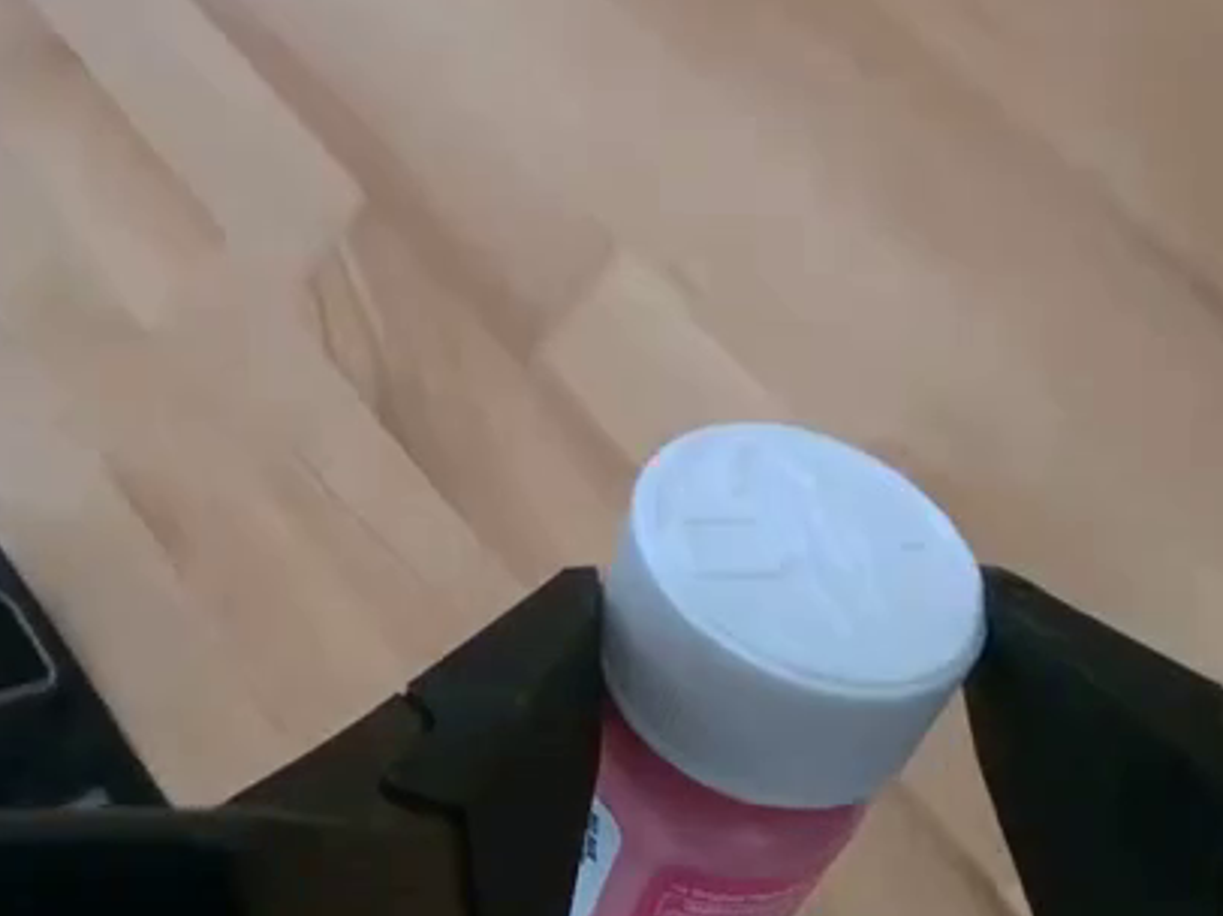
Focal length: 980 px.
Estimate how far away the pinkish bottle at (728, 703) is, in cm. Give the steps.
Physical size: about 3.1 cm
Edges: (607, 690), (930, 726)
Size in pixels = sqrt((930 - 607)^2 + (726 - 690)^2) = 325 px
Distance = focal length * physical size / size in pixels = 980 * 3.1 / 325 = 9.3 cm
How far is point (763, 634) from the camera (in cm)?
8.7
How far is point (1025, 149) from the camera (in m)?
0.243
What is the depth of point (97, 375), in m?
0.342
